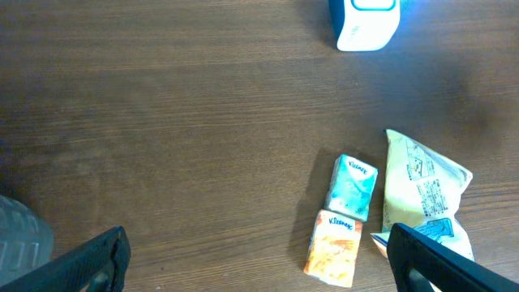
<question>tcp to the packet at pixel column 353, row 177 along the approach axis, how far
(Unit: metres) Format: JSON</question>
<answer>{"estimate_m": 0.214}</answer>
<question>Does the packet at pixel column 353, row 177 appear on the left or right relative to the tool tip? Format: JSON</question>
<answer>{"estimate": "right"}</answer>
